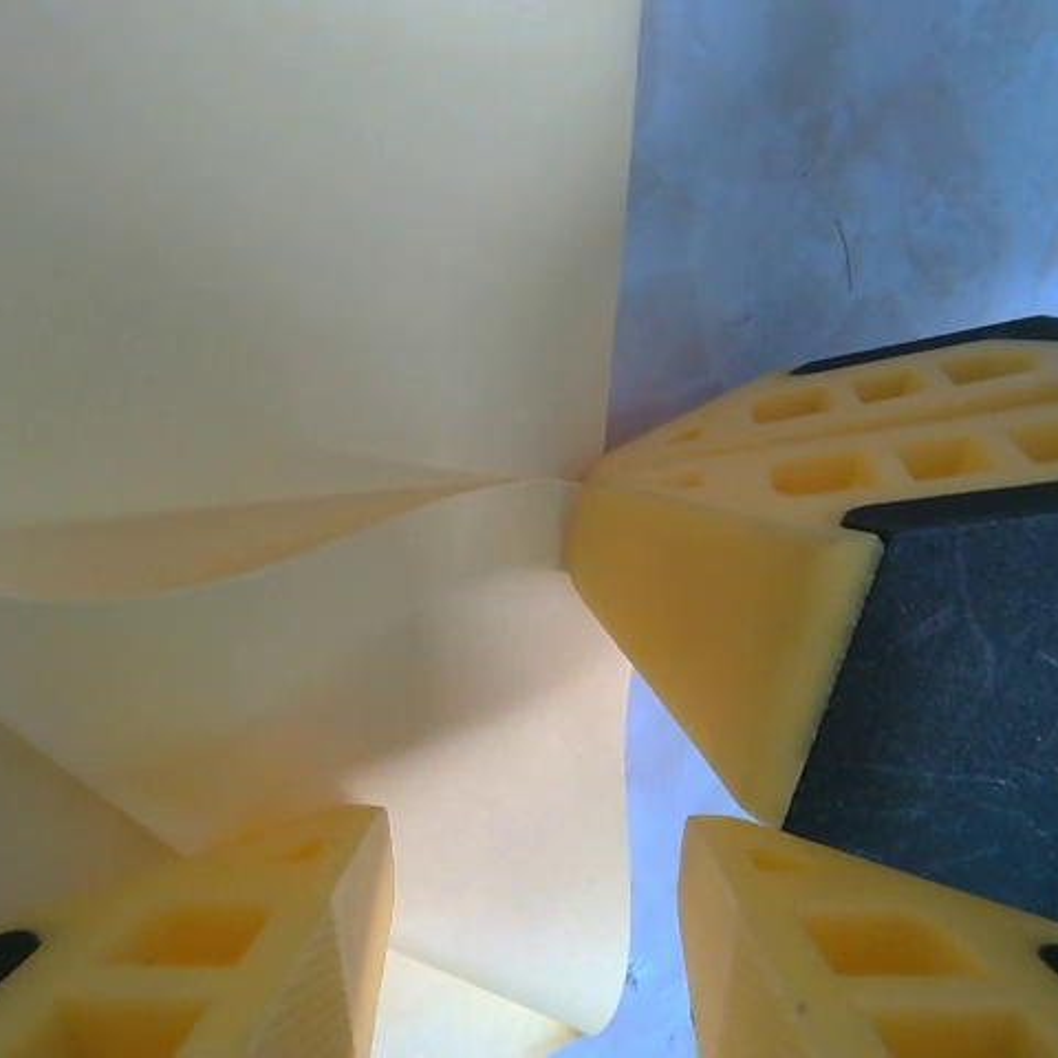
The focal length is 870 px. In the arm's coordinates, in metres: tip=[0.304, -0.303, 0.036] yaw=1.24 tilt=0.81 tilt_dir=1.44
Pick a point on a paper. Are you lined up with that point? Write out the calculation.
Paper: at (239, 265)
Where the gripper would land if lowered vertically: (422, 778)
Error right in the image ~ -0.018 m
Error up in the image ~ 0.061 m
Image right, in the arm's axes = (cos(yaw), sin(yaw)) = (cos(1.24), sin(1.24)) = (0.325, 0.946)
Image up, in the arm's axes = (-sin(yaw), cos(yaw)) = (-0.946, 0.325)
Move = error right * image right + error up * image up = -0.018 * (0.325, 0.946) + 0.061 * (-0.946, 0.325) = (-0.064, 0.003) m
New position = tip + move = (0.304, -0.303) + (-0.064, 0.003) = (0.240, -0.300) m
Distance to move = sqrt((-0.064)**2 + 0.003**2) = 0.064 m
Lined up (within 0.02 m)? 0.064 >= 0.02, so no
